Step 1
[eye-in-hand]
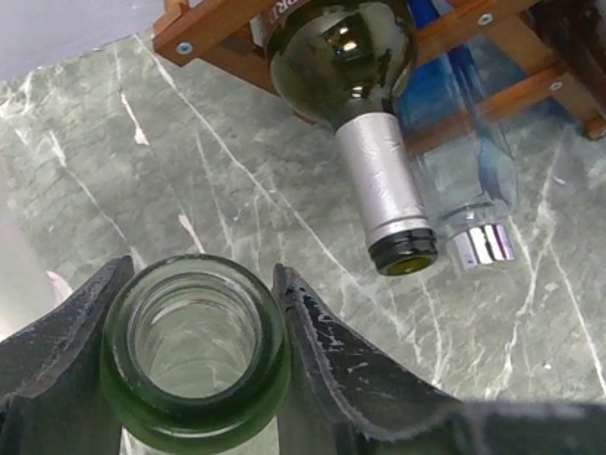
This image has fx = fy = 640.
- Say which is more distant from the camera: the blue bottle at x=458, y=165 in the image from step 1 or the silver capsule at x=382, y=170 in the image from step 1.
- Between the silver capsule at x=382, y=170 in the image from step 1 and the blue bottle at x=458, y=165 in the image from step 1, the one that lies farther from the camera is the blue bottle.
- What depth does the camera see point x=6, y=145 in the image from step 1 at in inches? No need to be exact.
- Along the camera's viewing axis, point x=6, y=145 in the image from step 1 is 17 in out.
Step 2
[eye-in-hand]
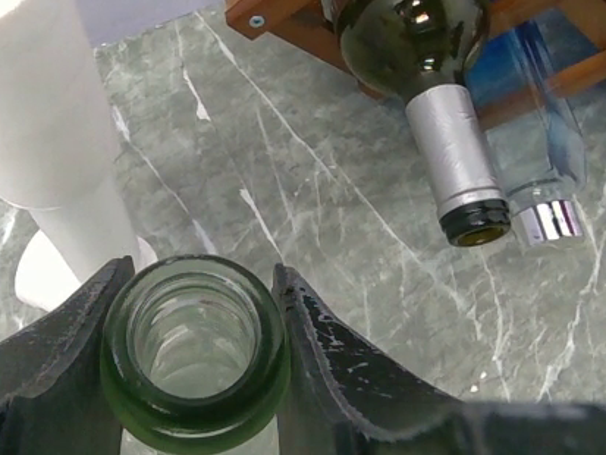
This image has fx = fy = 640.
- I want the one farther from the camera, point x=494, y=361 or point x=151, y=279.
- Of point x=494, y=361 and point x=151, y=279, the one farther from the camera is point x=494, y=361.
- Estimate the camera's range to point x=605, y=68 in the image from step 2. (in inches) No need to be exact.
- In camera coordinates, point x=605, y=68 in the image from step 2 has a depth of 16 in.
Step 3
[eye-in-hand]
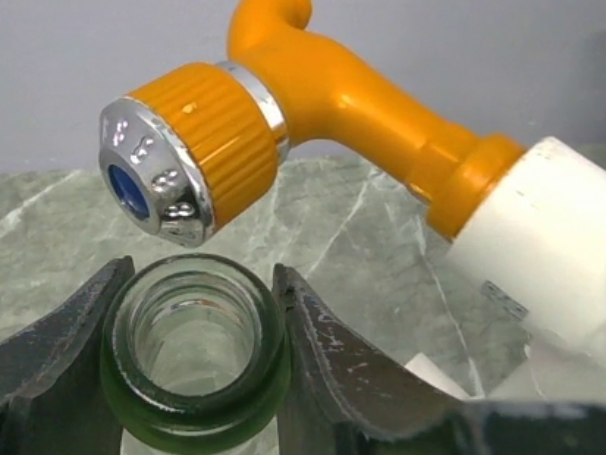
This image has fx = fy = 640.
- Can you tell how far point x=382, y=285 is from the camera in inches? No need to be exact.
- The estimated depth of point x=382, y=285 from the camera is 18 in.
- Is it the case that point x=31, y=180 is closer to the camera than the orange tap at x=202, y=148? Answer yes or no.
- No
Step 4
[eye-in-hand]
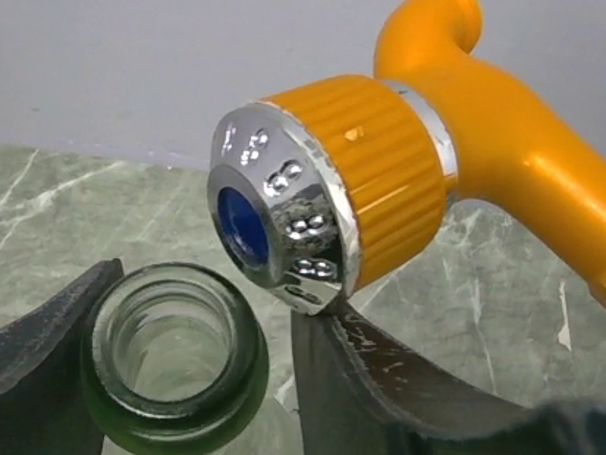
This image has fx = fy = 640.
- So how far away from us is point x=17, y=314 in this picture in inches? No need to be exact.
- Along the camera's viewing axis, point x=17, y=314 is 16 in out.
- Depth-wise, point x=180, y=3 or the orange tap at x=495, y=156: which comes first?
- In the comparison between point x=180, y=3 and the orange tap at x=495, y=156, the closer to the camera is the orange tap at x=495, y=156.
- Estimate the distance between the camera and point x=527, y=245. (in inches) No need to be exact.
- In this image, the depth of point x=527, y=245 is roughly 18 in.
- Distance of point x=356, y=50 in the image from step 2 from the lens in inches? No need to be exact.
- The camera sees point x=356, y=50 in the image from step 2 at a depth of 12 in.
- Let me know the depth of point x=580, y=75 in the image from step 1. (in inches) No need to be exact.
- Point x=580, y=75 in the image from step 1 is at a depth of 14 in.
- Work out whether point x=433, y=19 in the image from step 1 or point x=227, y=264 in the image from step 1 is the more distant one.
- Measured from the camera, the farther of point x=433, y=19 in the image from step 1 and point x=227, y=264 in the image from step 1 is point x=433, y=19 in the image from step 1.
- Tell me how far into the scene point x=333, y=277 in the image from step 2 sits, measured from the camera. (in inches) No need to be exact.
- Seen from the camera, point x=333, y=277 in the image from step 2 lies at a depth of 17 in.
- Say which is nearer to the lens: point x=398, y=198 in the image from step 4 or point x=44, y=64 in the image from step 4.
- In the comparison between point x=398, y=198 in the image from step 4 and point x=44, y=64 in the image from step 4, the closer to the camera is point x=398, y=198 in the image from step 4.
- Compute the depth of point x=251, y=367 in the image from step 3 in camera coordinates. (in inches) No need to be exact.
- Relative to the camera, point x=251, y=367 in the image from step 3 sits at a depth of 4 in.
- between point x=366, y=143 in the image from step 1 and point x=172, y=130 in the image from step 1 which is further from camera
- As for point x=366, y=143 in the image from step 1 and point x=172, y=130 in the image from step 1, the farther away is point x=172, y=130 in the image from step 1.
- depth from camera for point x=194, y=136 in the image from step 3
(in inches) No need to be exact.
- In camera coordinates, point x=194, y=136 in the image from step 3 has a depth of 5 in.
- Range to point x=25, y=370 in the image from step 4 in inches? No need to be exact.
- The distance from the camera to point x=25, y=370 in the image from step 4 comes out to 3 in.
